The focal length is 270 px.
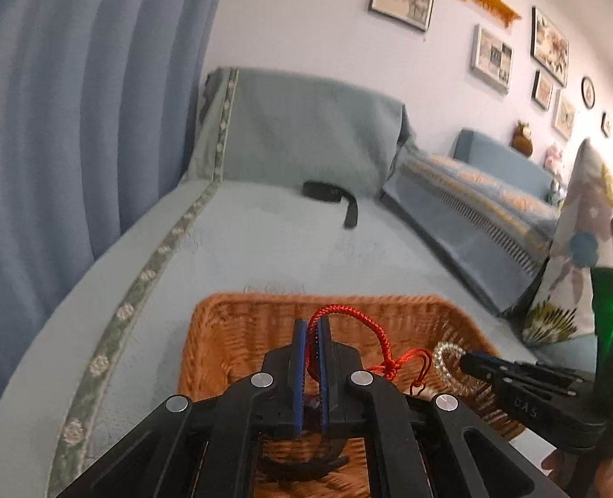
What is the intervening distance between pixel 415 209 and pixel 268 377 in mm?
840

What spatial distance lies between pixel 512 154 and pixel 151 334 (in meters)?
1.679

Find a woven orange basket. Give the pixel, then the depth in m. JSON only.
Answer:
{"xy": [234, 320], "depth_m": 0.244}

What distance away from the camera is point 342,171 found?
100.0cm

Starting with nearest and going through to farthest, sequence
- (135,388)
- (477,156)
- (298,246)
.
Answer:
(135,388)
(298,246)
(477,156)

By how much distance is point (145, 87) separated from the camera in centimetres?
49.7

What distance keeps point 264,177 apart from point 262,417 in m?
0.961

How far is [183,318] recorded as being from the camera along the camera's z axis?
295mm

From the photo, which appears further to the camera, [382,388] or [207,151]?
[207,151]

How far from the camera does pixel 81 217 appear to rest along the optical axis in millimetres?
374

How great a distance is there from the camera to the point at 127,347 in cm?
23.4

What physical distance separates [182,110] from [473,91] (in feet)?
4.576

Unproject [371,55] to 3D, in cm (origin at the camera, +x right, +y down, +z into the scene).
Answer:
(28.3, -87.3, 96.9)

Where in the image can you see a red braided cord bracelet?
(358,316)

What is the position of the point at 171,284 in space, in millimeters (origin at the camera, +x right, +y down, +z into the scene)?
(-190, 48, 348)

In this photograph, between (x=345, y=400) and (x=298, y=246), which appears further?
(x=298, y=246)

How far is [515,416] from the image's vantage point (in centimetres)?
9.9

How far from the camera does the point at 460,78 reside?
1.031 metres

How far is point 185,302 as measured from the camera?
32.0 centimetres
